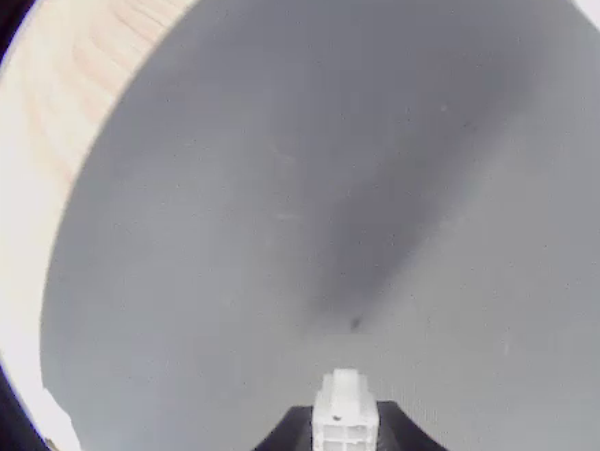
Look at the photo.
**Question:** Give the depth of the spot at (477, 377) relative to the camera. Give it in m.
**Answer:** 0.108

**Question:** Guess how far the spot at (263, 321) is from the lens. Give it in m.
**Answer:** 0.116

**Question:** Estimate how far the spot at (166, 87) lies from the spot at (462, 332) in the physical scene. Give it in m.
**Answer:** 0.129

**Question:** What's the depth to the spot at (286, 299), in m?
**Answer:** 0.115

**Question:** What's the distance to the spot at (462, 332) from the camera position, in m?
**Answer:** 0.109

